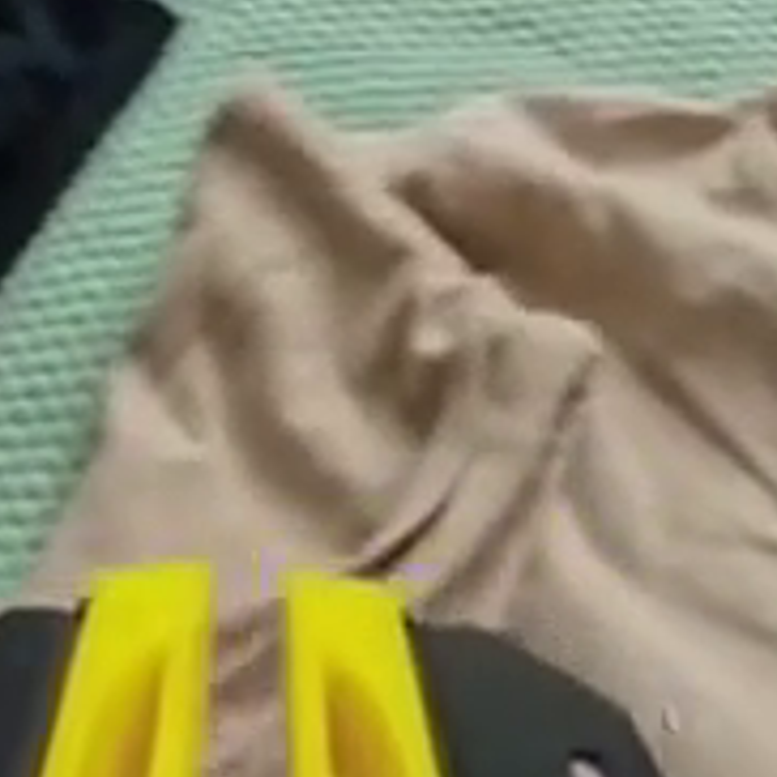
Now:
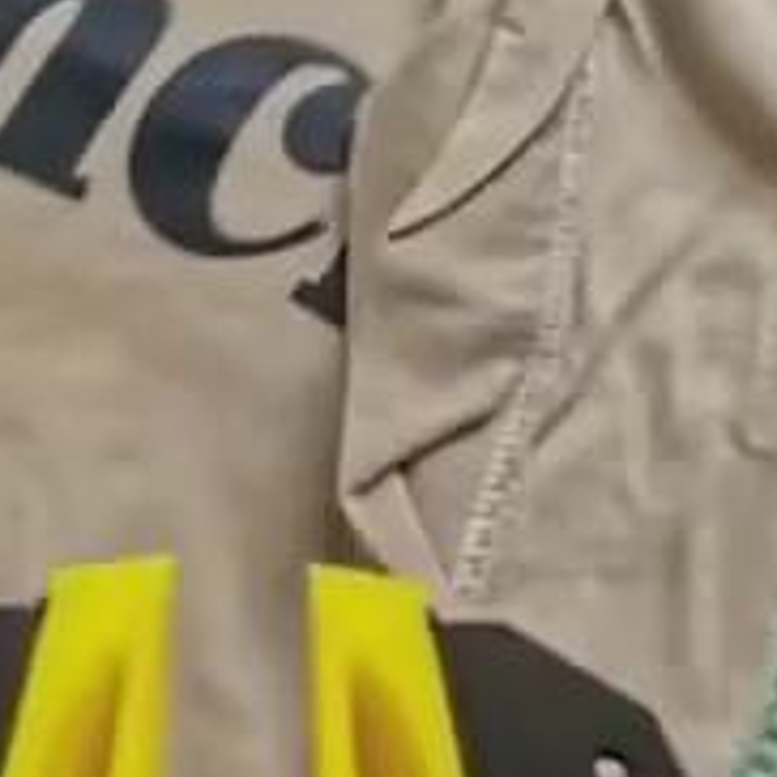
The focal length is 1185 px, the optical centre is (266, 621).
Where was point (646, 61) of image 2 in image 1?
out of view
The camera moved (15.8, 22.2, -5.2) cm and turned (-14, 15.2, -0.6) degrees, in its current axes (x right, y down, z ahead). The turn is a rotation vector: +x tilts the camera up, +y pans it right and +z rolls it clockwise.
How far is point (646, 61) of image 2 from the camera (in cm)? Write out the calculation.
Same point in image 1: out of view, so can't triangulate
Depth: about 25.7 cm
